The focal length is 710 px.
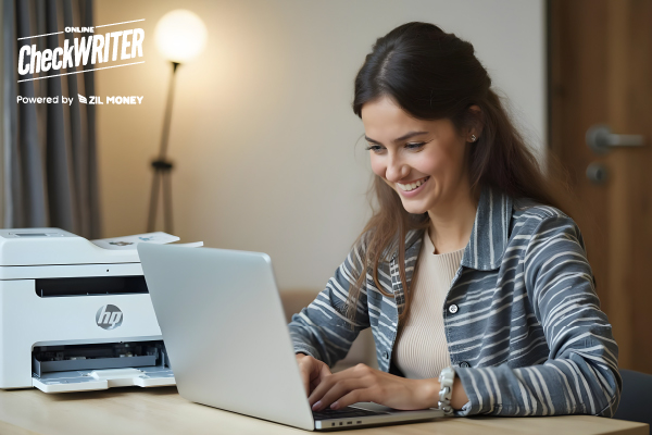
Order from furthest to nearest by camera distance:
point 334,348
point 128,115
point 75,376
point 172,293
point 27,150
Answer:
point 128,115 → point 27,150 → point 334,348 → point 75,376 → point 172,293

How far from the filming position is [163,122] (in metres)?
2.84

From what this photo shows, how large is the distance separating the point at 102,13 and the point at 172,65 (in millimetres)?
318

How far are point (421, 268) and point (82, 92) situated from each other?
60.5 inches

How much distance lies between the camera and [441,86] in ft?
4.33

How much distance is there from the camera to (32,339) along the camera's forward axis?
1308 mm

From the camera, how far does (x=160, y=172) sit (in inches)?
112

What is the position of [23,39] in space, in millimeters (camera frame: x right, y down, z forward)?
(-975, -572, 2275)

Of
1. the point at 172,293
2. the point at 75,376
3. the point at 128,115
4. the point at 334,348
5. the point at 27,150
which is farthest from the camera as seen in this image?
the point at 128,115

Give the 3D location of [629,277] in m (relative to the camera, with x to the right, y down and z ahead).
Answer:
(1.15, 0.23, 2.68)

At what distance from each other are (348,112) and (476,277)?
1.90 m

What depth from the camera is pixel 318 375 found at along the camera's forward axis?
117 centimetres

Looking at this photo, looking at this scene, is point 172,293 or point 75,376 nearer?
point 172,293

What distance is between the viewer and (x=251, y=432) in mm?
926

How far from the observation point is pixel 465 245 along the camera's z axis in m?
1.44

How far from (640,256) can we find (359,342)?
1.13 meters

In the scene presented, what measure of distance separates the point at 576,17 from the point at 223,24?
1.42 metres

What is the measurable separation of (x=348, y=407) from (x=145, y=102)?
2043 millimetres

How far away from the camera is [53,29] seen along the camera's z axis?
237 cm

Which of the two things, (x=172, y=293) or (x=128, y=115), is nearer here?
(x=172, y=293)

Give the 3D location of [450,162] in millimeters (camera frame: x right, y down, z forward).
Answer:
(238, -105, 1351)

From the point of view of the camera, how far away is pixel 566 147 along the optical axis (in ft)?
9.31
